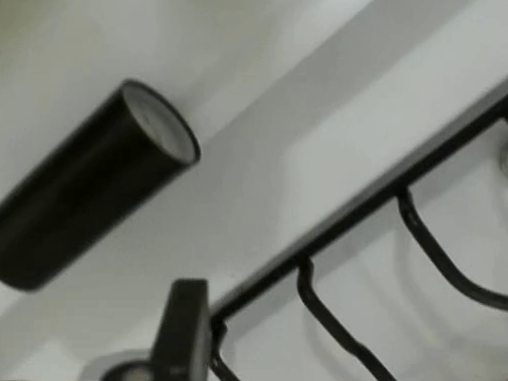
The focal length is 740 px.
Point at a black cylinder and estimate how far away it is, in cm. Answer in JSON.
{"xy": [132, 148], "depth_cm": 26.8}
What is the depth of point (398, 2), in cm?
30.9
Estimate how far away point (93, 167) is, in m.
0.274
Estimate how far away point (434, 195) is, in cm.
34.6
